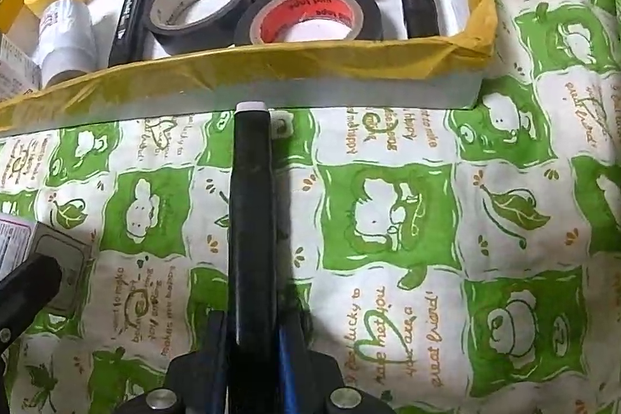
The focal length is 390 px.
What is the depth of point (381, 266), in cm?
11.5
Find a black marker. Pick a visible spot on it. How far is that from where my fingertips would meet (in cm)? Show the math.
Where the fingertips would meet: pixel (256, 327), depth ≈ 12.9 cm
Black marker: pixel (252, 276), depth ≈ 11.5 cm
Ahead = object depth - fingertip depth = 11.5 - 12.9 = -1.4 cm
Right of the fingertips ≈ -0.1 cm
Down from the fingertips ≈ -2.0 cm
Straight-line distance = √(ahead² + right² + down²) = √((-1.4)² + (-0.1)² + (-2.0)²) = 2.4 cm
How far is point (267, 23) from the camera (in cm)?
15.4
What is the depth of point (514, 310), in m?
0.100
